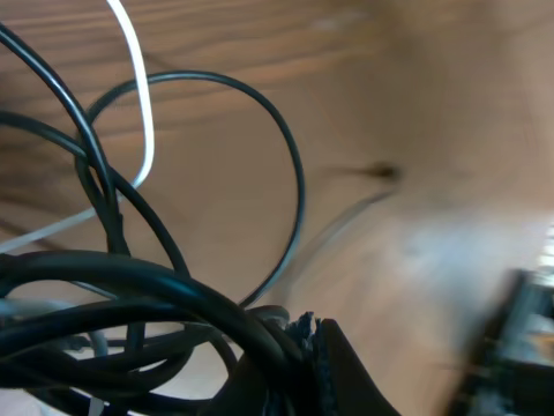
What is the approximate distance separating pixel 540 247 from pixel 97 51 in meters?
0.71

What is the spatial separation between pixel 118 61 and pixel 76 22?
0.105 feet

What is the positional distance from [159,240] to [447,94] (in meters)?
0.47

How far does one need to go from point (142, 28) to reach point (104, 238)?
0.15 m

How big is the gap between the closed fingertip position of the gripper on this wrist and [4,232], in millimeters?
187

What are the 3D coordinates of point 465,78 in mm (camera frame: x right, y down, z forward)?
(300, -206, 573)

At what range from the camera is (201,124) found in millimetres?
287

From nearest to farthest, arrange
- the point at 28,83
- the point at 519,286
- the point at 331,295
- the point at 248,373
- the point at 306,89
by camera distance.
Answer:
1. the point at 248,373
2. the point at 28,83
3. the point at 331,295
4. the point at 306,89
5. the point at 519,286

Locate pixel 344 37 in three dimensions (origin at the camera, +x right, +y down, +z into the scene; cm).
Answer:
(7.5, -18.9, 41.0)

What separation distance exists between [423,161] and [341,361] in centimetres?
42.9

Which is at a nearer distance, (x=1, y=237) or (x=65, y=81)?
(x=1, y=237)

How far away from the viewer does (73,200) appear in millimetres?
228

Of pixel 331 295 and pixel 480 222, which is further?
pixel 480 222

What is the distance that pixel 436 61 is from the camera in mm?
526

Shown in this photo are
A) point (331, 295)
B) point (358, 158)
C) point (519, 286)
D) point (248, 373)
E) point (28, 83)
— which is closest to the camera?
point (248, 373)

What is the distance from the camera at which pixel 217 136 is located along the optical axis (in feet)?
0.96

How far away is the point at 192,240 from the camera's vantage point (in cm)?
26.5

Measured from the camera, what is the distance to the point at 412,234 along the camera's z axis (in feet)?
1.36

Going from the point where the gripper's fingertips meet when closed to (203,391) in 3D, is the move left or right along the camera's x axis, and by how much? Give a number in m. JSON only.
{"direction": "left", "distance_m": 0.054}

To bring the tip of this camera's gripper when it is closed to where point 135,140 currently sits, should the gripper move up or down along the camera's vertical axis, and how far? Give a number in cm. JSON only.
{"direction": "up", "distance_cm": 7.9}

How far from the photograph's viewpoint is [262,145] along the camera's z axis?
1.036 ft

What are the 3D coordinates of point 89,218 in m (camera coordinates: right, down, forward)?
(-0.111, 0.007, 0.231)

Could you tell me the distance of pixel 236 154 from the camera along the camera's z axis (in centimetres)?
29.9

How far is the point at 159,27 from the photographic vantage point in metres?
0.28

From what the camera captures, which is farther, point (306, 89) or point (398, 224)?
point (398, 224)

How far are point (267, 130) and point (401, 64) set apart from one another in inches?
9.85

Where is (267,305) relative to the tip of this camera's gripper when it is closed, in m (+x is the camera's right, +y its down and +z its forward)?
(-0.013, 0.039, 0.188)
